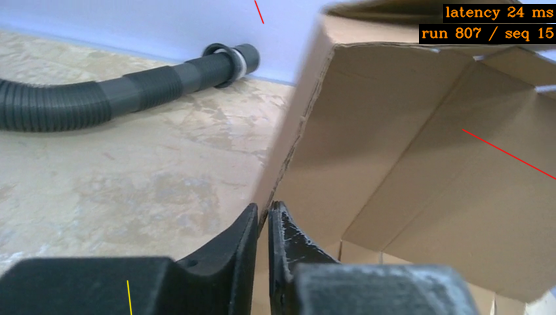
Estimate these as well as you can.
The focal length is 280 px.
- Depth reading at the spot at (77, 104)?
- 11.1 inches
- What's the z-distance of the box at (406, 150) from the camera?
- 10.8 inches
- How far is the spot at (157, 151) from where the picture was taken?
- 13.3 inches
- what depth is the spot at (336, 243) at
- 13.6 inches
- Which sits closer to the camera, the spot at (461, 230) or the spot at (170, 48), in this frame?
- the spot at (461, 230)
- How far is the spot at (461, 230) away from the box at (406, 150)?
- 5.1 inches
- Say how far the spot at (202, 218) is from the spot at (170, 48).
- 12.2 inches
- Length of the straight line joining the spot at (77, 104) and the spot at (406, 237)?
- 15.3 inches
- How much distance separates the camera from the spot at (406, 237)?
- 13.2 inches
